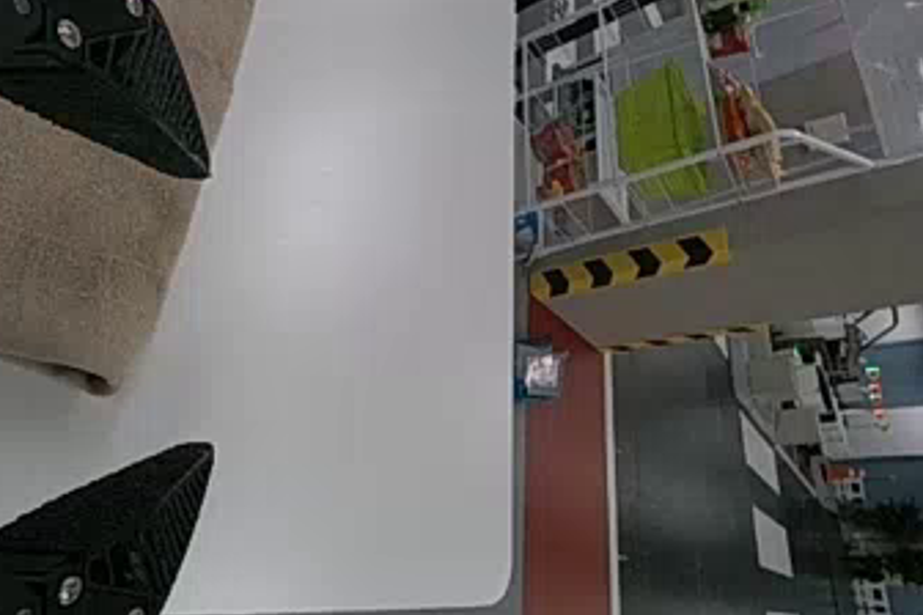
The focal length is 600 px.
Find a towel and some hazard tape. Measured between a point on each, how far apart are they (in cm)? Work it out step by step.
Towel: pixel (64, 221), depth ≈ 29.0 cm
Hazard tape: pixel (696, 251), depth ≈ 219.9 cm
Offset in the image plane ≈ 114.3 cm
Depth offset = 219.9 − 29.0 = 190.9 cm
Distance = √(offset in the image plane² + depth offset²) = √(114.3² + 190.9²) = 222.5 cm
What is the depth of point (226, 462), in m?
0.34
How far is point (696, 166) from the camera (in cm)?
163.7
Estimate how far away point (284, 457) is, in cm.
37.5
